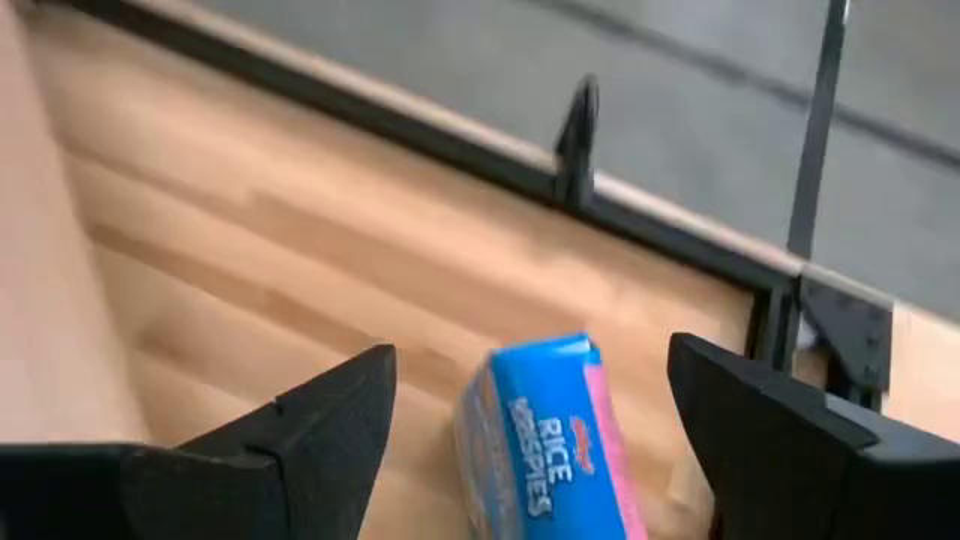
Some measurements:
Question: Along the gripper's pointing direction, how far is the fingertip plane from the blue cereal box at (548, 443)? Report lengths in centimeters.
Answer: 2.3cm

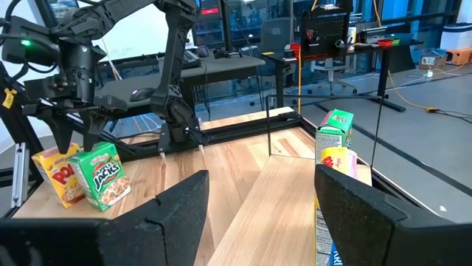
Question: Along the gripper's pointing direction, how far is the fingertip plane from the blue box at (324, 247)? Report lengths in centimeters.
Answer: 10.1cm

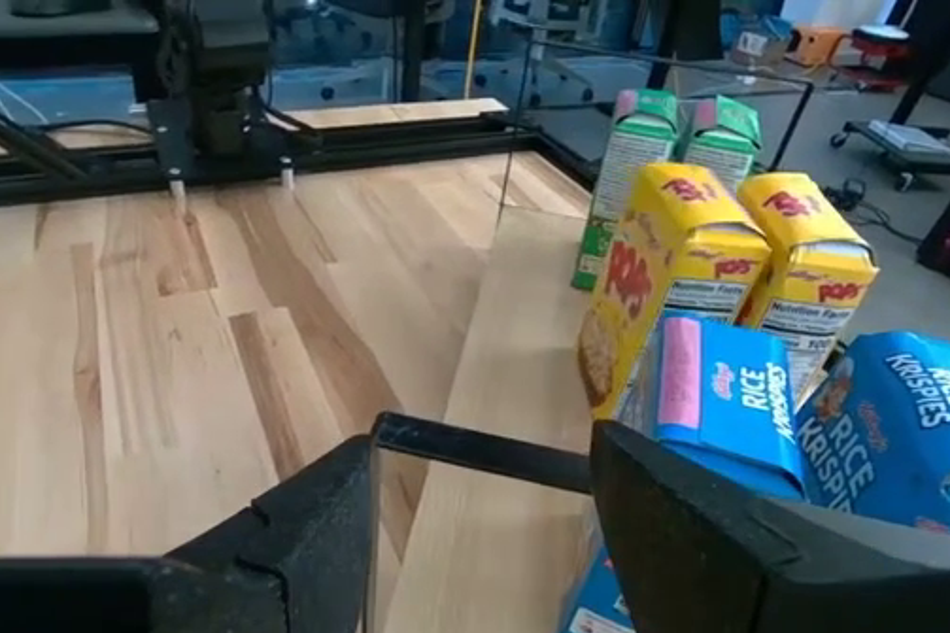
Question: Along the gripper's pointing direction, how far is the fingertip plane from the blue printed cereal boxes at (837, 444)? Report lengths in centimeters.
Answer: 9.0cm

